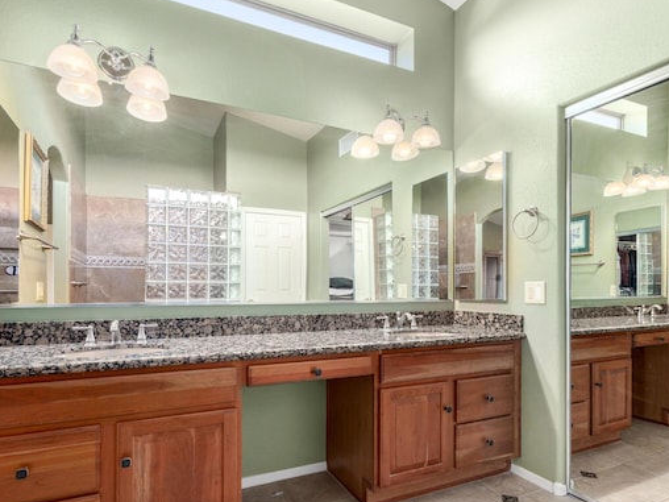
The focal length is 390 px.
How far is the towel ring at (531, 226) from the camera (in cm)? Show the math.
Edges: (525, 207), (525, 239)
Physical size ≈ 18.4 cm
Size in the image = 239 − 207 = 32 px
Distance = focal length × physical size ÷ size in the image = 390 × 18.4 ÷ 32 = 224.2 cm
